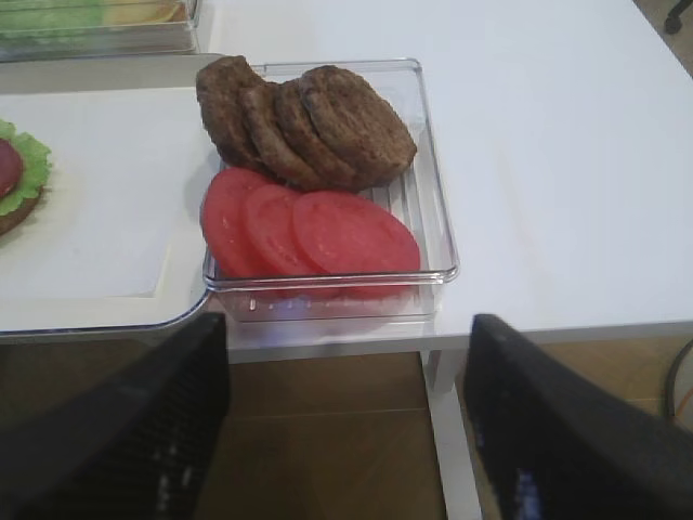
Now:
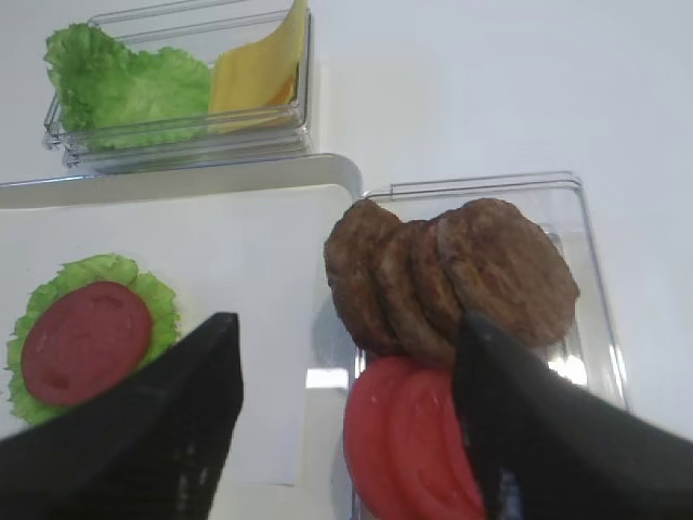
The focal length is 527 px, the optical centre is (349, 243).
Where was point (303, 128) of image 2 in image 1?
[191, 27]
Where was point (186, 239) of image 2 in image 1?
[68, 123]
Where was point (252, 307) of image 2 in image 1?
[128, 171]
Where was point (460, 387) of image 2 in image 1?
on the gripper
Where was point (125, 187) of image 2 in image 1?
[11, 79]
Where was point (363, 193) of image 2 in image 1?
hidden
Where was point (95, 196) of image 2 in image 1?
out of view
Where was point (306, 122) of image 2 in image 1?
[194, 23]
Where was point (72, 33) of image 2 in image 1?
out of view
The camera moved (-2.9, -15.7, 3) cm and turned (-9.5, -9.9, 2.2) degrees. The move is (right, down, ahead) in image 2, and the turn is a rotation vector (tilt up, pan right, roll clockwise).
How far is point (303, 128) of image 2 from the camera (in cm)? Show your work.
Match in image 1: (191, 27)
Lens distortion: small
Corrected for the turn = (191, 27) rotated by (9.5, 9.9, -2.2) degrees = (267, -68)
Disparity in y = -68 − 128 = -196 px
Pixels from centre = -68 − 243 = -311 px
Depth = (focal length × move down − pixels from centre × move ahead) ÷ disparity = (527 × (-15.7) − (-311) × 3) ÷ (-196) = (-8273.9 − (-933)) ÷ (-196) = -7340.9 ÷ (-196) = 37.5 cm
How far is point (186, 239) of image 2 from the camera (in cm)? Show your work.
Match in image 1: (68, 123)
Lens distortion: small
Corrected for the turn = (68, 123) rotated by (9.5, 9.9, -2.2) degrees = (160, 49)
Disparity in y = 49 − 239 = -190 px
Pixels from centre = 49 − 243 = -194 px
Depth = (focal length × move down − pixels from centre × move ahead) ÷ disparity = (527 × (-15.7) − (-194) × 3) ÷ (-190) = (-8273.9 − (-582)) ÷ (-190) = -7691.9 ÷ (-190) = 40.5 cm
